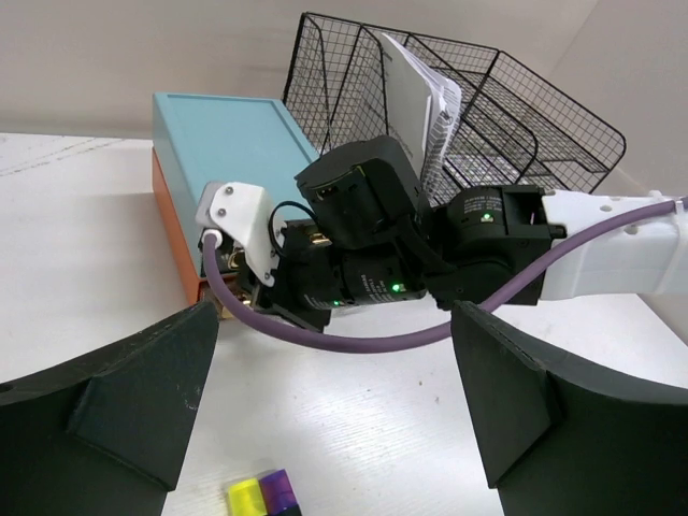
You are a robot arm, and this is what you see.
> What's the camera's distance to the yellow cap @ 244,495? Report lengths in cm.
approximately 35.4 centimetres
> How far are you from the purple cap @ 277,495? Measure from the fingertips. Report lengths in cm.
approximately 28.7 centimetres
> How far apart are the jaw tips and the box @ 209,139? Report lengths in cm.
approximately 37.4 centimetres
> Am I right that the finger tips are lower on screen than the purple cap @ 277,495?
no
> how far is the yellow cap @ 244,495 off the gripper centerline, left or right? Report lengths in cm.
left 8.1 centimetres
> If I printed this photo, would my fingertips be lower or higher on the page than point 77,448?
higher
